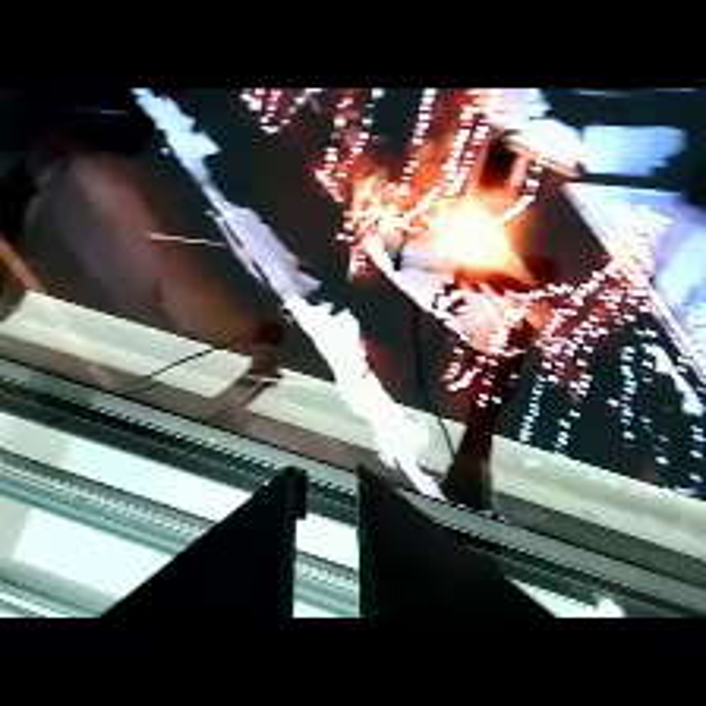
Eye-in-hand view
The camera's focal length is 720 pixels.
Query: How far into the scene is point x=108, y=401, counting from the camera? (Unit: cm) A rough figure will do.
Result: About 45 cm.
Query: Depth reading at point x=168, y=540? (Unit: cm) A rough figure will do.
Result: It's roughly 46 cm from the lens.
Query: Checking: how far is point x=357, y=121 from my camera right now? (Unit: cm) A rough figure will do.
Result: 37 cm, roughly.
